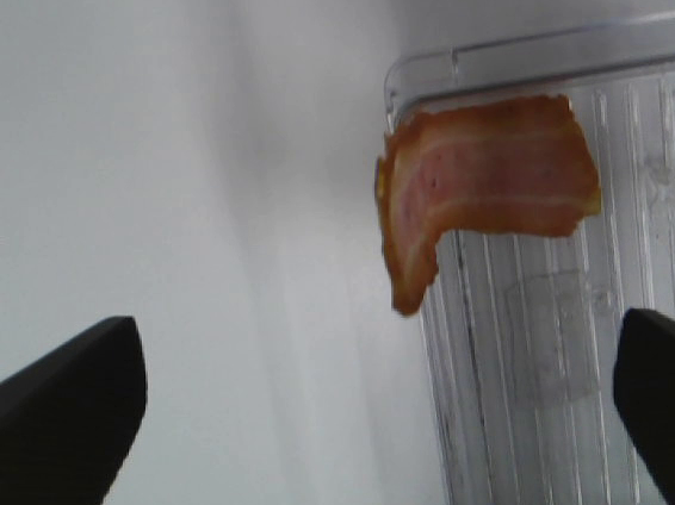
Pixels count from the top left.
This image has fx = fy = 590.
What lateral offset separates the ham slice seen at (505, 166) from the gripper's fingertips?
From here, 4.7 centimeters to the right.
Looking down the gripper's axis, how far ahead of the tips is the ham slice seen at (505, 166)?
10.1 centimeters or so.
